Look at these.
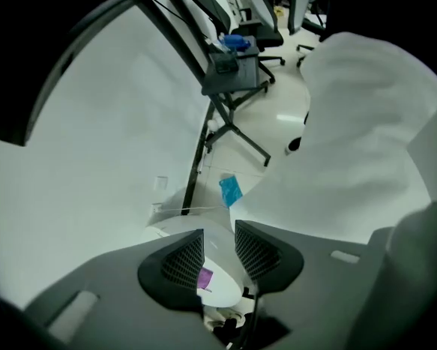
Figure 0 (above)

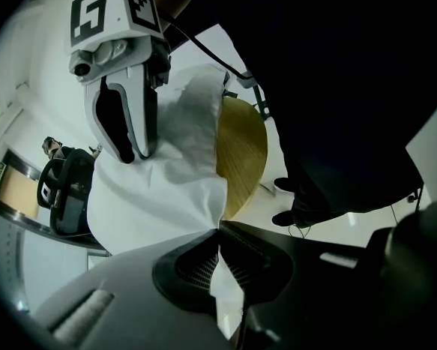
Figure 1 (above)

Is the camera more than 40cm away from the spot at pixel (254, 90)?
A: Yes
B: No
A
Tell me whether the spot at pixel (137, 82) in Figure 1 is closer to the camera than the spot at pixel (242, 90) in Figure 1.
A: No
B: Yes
B
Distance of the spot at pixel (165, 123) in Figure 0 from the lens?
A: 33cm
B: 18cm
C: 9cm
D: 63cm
D
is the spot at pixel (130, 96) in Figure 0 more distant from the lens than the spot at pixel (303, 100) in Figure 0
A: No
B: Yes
A
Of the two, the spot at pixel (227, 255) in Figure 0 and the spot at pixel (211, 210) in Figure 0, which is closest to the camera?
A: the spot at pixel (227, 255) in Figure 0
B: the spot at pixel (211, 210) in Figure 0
A
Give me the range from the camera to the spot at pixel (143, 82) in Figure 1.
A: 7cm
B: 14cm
A
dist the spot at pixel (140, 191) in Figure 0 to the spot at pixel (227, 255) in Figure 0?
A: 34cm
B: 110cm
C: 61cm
C
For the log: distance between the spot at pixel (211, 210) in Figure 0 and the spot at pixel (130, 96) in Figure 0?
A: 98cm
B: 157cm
A
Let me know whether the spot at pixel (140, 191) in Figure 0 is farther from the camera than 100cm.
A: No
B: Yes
A
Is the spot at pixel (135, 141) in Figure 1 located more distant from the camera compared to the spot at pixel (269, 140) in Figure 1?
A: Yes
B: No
B
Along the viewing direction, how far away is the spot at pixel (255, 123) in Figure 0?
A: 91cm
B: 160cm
A
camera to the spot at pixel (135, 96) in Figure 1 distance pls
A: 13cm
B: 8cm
B
